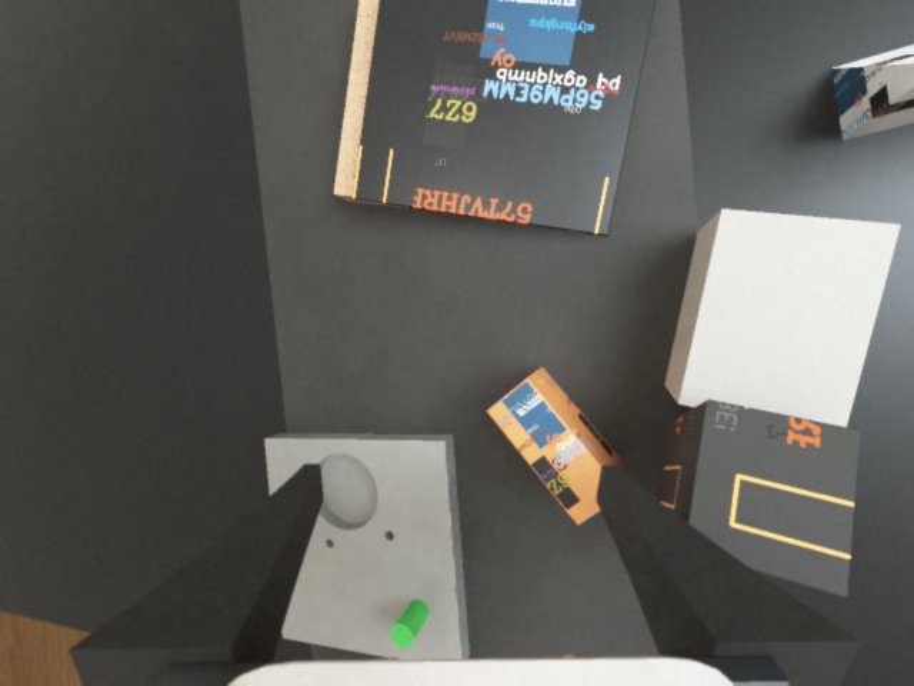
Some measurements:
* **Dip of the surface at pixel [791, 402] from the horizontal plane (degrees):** 0
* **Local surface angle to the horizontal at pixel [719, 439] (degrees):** 19
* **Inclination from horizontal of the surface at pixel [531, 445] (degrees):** 0
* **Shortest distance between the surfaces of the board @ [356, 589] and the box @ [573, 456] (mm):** 41
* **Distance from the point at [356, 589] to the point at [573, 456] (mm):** 164
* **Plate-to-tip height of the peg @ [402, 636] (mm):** 21
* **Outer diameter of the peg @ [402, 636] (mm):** 13
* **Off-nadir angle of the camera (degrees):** 19
